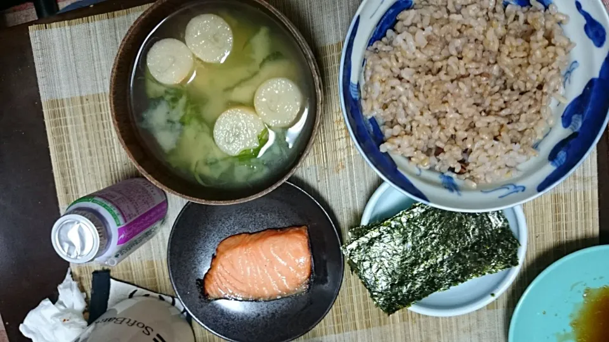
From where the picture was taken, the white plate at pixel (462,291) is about 48cm away.
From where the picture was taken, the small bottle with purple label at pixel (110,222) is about 43cm away.
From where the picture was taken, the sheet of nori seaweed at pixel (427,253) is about 47cm away.
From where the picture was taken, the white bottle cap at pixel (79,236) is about 42cm away.
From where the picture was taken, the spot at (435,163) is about 42cm away.
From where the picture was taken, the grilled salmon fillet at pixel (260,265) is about 49cm away.
